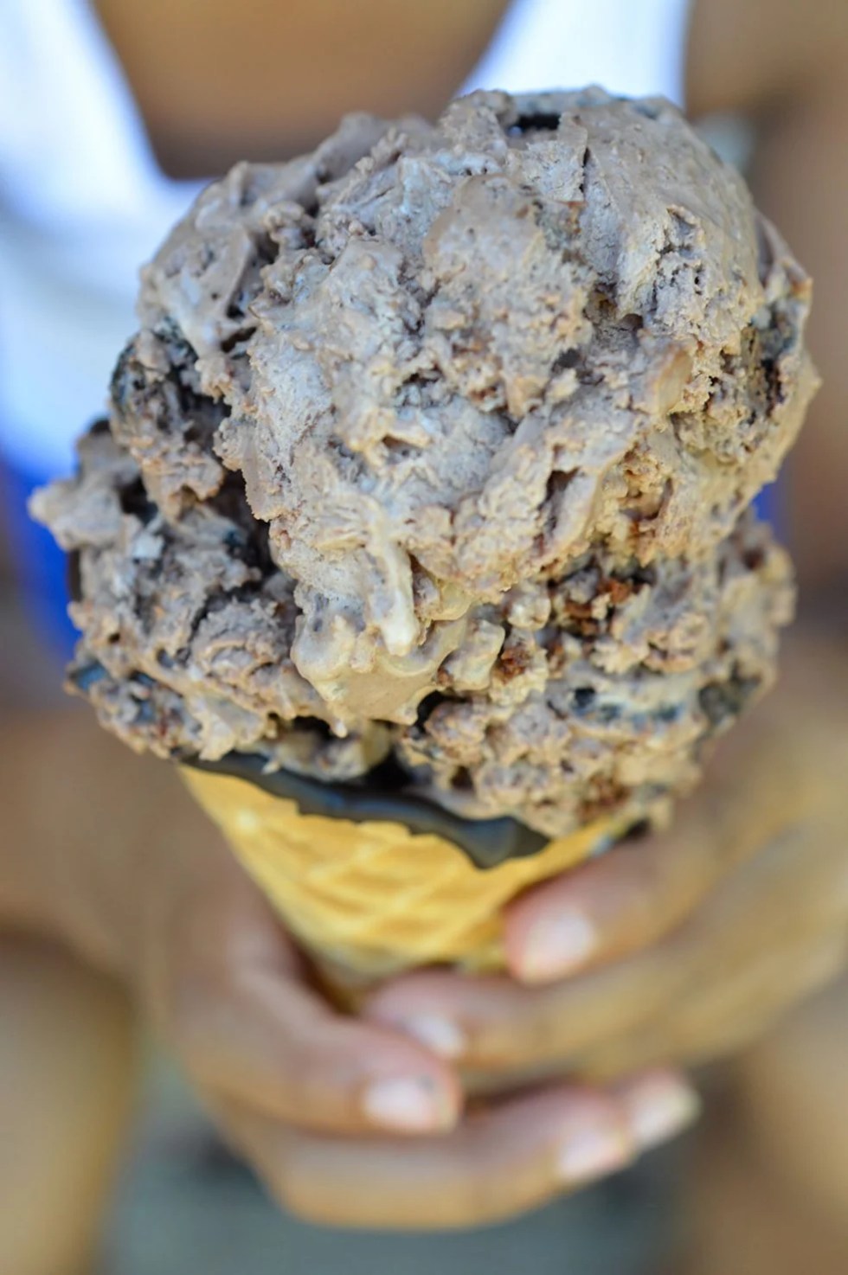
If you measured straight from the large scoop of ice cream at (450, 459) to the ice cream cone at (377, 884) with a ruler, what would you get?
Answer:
87 mm.
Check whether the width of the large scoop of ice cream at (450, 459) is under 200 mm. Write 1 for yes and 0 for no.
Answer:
1
